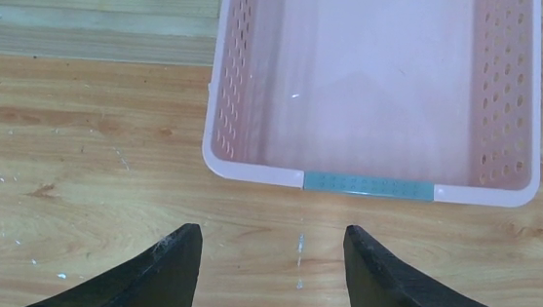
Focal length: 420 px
What depth does the camera see the spot at pixel (454,132) at?
A) 0.510 m B) 0.226 m C) 0.339 m
-> C) 0.339 m
Quick one: depth of the spot at pixel (421,3)?
A) 0.367 m B) 0.227 m
-> A) 0.367 m
Give me the range from the camera to the spot at pixel (289,95).
A) 0.164 m B) 0.354 m
-> B) 0.354 m
What is the depth value of the spot at pixel (49,207)?
A) 0.345 m B) 0.195 m
-> A) 0.345 m
